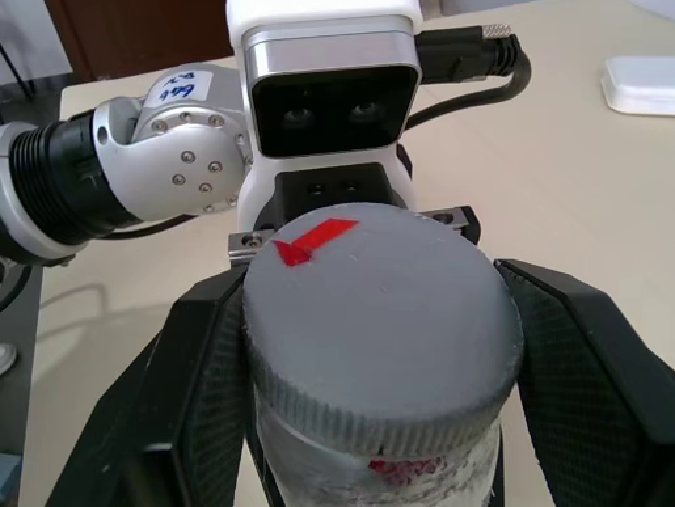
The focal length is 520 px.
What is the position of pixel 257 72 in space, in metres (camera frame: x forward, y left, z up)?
(0.118, 0.019, 0.042)

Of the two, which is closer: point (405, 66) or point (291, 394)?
point (291, 394)

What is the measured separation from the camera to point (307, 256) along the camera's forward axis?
0.093 m

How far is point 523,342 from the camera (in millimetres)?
87

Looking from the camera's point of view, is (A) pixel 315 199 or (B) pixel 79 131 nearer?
(A) pixel 315 199

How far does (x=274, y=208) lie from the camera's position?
166mm

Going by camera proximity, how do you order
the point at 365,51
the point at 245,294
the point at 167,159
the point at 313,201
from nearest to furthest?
the point at 245,294, the point at 365,51, the point at 313,201, the point at 167,159

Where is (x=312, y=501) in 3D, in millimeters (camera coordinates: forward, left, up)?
(89, 4, -42)

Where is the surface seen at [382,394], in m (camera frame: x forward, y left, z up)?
(0.074, -0.006, -0.020)

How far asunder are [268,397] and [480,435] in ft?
0.111

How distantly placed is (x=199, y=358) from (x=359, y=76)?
0.081m

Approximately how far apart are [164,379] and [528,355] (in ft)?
0.190

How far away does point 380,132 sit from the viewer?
15.1cm

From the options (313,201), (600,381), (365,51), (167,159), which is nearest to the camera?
(600,381)

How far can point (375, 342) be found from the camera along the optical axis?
8.0 centimetres

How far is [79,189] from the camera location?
0.219m

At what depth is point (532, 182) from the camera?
434 millimetres

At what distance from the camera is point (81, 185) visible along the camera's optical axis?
21.8 cm

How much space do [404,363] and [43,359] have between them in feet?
1.022

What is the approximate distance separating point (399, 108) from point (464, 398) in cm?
8.7

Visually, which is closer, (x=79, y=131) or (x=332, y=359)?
(x=332, y=359)

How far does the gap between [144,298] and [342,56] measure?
0.282m

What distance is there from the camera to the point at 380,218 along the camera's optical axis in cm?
10.3
